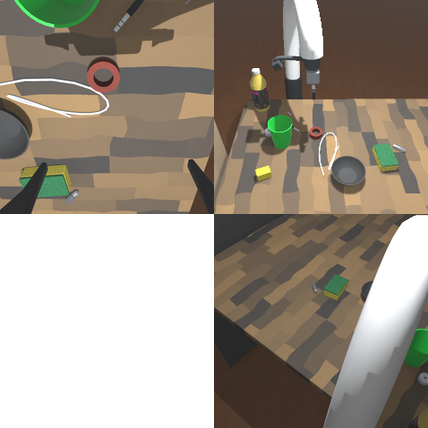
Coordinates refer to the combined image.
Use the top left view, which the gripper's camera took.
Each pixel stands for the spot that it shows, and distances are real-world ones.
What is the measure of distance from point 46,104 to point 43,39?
0.116 m

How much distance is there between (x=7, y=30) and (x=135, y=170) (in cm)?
36.9

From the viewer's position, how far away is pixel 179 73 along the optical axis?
1.070 feet

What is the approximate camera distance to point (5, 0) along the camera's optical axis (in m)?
0.276

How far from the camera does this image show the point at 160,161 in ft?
1.408

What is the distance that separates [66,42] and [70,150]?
0.727ft

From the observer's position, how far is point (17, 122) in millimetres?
376

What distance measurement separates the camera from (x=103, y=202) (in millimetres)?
504

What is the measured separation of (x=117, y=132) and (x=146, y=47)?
172 mm

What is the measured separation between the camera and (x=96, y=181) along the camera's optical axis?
464 mm

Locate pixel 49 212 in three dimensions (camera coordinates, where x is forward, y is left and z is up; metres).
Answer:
(0.528, 0.154, -0.284)

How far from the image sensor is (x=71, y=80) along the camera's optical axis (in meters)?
0.335

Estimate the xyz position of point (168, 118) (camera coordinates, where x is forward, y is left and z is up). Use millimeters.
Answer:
(372, -117, -23)

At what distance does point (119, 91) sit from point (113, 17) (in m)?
0.119

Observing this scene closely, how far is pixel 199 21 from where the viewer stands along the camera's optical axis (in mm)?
285

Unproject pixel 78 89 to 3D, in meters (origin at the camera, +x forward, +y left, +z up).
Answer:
(0.344, 0.049, 0.030)

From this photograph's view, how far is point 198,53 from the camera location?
308 mm
